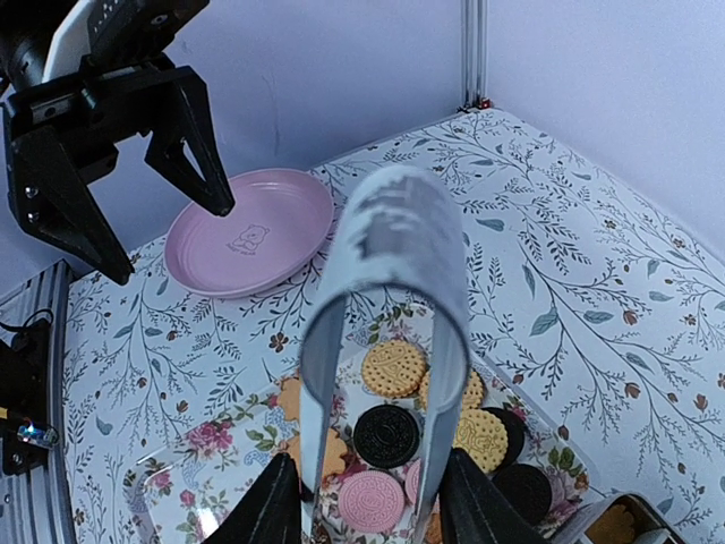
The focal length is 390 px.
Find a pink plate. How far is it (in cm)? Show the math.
Pixel: (273, 204)
Edge pixels: (176, 279), (327, 186)
Size in the image = sqrt((327 - 176)**2 + (279 - 186)**2) = 177 px
Physical size ~ 19.4 cm
Depth = focal length * physical size / size in the image = 390 * 19.4 / 177 = 42.7 cm
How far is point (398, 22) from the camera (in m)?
0.487
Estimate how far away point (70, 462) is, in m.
0.257
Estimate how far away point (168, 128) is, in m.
0.195
